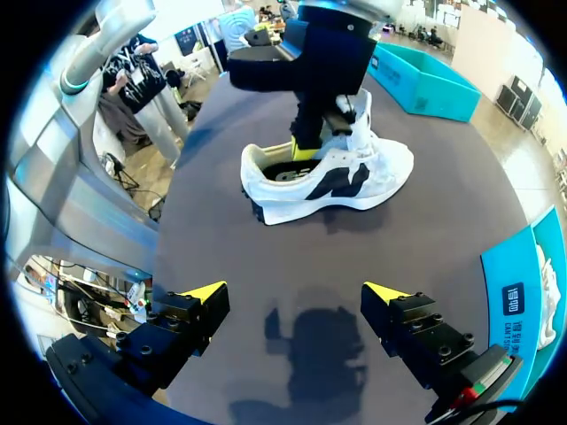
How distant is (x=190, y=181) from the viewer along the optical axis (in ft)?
1.211

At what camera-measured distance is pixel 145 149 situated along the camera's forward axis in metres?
1.885

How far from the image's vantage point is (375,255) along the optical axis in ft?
0.846

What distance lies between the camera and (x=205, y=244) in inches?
11.73

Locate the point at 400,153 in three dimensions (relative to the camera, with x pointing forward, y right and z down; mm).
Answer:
(260, 171, -106)

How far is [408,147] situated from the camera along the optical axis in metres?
0.340

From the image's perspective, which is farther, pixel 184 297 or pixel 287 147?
pixel 287 147

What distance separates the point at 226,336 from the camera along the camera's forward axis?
0.229 meters

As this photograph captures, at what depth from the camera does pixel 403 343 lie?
0.183 ft

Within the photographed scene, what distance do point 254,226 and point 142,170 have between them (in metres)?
2.374

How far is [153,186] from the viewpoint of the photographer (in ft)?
4.891

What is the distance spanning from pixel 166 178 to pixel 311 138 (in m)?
1.843

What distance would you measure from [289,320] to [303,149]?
9.14 inches

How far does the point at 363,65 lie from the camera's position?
0.108 meters

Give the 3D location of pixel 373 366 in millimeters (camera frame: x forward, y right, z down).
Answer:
(186, 111, 212)

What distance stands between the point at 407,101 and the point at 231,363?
69.7 cm

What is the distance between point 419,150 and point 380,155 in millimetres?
191

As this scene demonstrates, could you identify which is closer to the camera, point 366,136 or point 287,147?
point 366,136

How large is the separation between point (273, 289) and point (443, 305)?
0.276 m

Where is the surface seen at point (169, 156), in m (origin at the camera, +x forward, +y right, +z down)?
(1.340, -1.141, -0.556)

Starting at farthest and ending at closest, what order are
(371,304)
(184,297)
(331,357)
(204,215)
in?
(204,215)
(331,357)
(371,304)
(184,297)

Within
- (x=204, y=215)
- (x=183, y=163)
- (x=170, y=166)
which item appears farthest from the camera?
(x=170, y=166)

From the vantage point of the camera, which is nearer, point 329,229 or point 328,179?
point 328,179
